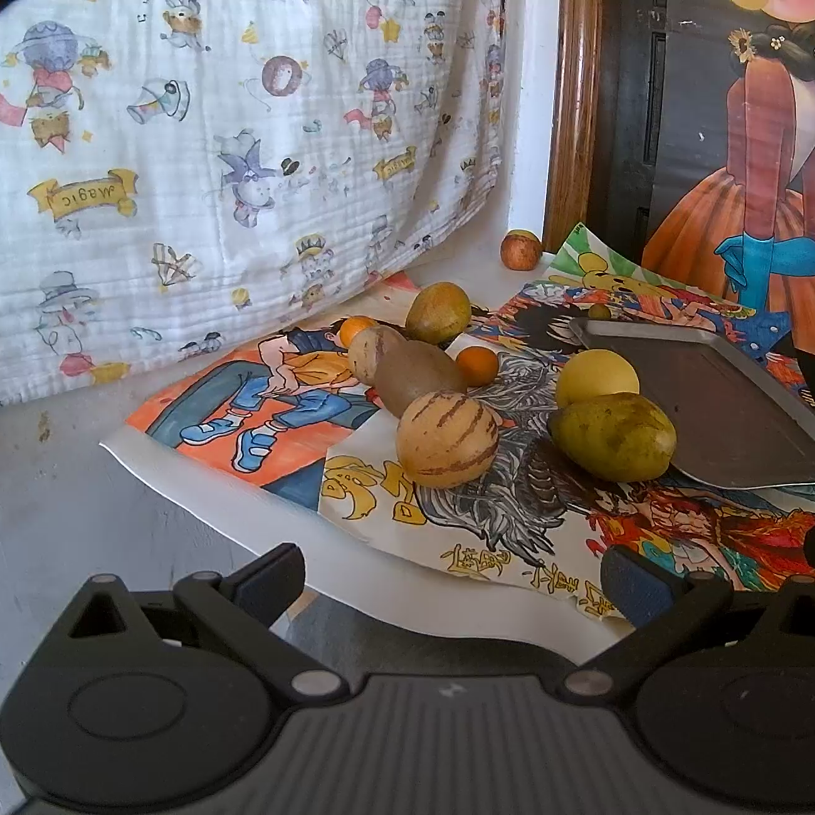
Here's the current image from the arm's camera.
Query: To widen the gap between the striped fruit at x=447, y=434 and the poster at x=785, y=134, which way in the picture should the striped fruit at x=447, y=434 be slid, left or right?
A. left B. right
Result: A
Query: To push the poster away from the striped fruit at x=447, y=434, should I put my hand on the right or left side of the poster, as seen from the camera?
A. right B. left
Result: B
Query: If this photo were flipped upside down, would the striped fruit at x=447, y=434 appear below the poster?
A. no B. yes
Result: A
